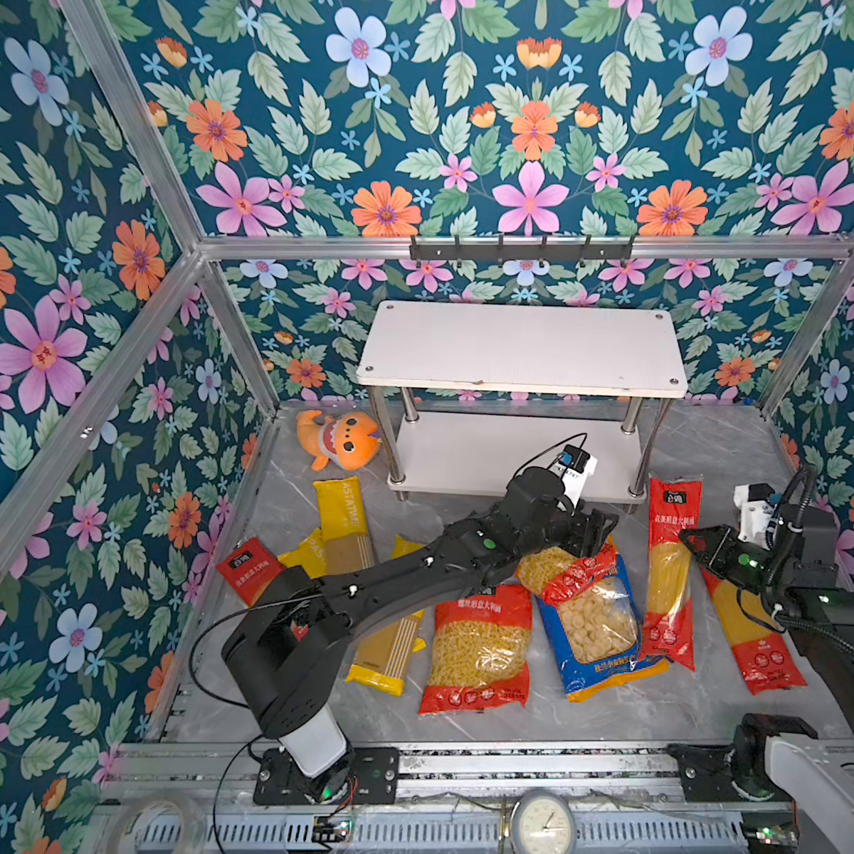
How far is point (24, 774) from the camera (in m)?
0.64
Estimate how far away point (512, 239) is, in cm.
94.4
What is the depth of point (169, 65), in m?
0.75
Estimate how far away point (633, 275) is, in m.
1.02
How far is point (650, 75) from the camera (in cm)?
74.5
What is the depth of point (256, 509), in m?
1.06
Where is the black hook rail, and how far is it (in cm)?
(453, 252), 93.7 cm
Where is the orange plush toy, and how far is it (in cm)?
(351, 440), 105.8 cm
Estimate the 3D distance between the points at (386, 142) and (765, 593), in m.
0.85
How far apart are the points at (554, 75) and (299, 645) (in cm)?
81.0
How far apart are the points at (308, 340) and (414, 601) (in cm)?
77.9
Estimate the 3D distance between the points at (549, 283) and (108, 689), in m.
1.00
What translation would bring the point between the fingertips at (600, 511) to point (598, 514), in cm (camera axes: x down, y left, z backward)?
-0.6, 2.0, 8.8
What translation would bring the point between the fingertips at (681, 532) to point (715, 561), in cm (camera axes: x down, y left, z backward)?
2.2, -0.8, 10.6
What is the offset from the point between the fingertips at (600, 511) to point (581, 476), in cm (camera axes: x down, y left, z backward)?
-5.8, 4.4, 8.6
